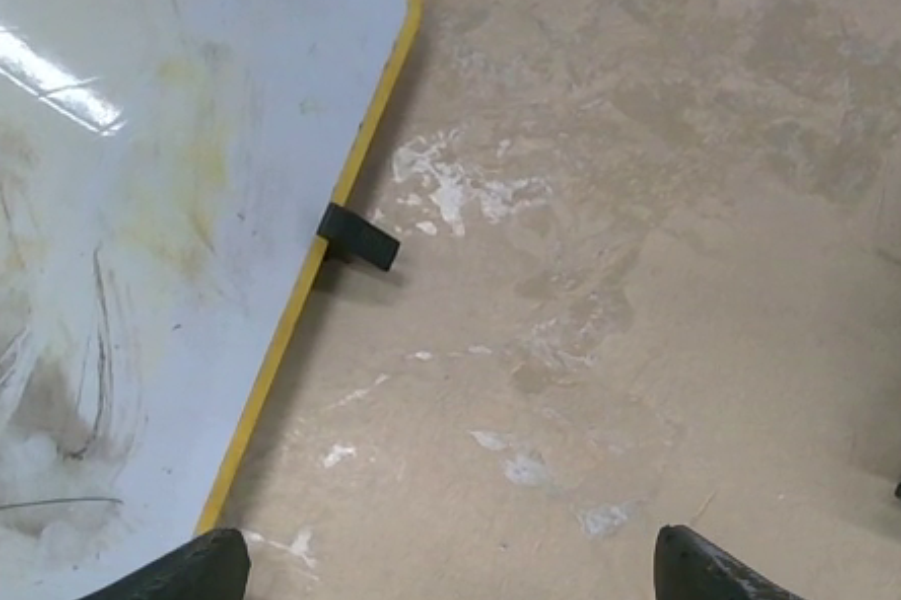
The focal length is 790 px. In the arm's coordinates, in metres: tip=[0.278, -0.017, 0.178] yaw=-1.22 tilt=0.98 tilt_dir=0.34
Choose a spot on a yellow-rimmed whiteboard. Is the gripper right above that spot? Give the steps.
Yellow-rimmed whiteboard: at (35, 223)
Where the gripper would land: (457, 536)
Error right in the image ≈ -0.130 m
Error up in the image ≈ 0.096 m
Image right, in the arm's axes = (cos(yaw), sin(yaw)) = (cos(-1.22), sin(-1.22)) = (0.344, -0.939)
Image up, in the arm's axes = (-sin(yaw), cos(yaw)) = (0.939, 0.344)
Move = error right * image right + error up * image up = -0.130 * (0.344, -0.939) + 0.096 * (0.939, 0.344) = (0.045, 0.155) m
Goal = tip + move = (0.278, -0.017) + (0.045, 0.155) = (0.323, 0.138) m
Length of the move = sqrt(0.045^2 + 0.155^2) = 0.161 m
Lined up (within 0.02 m)? 0.161 >= 0.02, so no
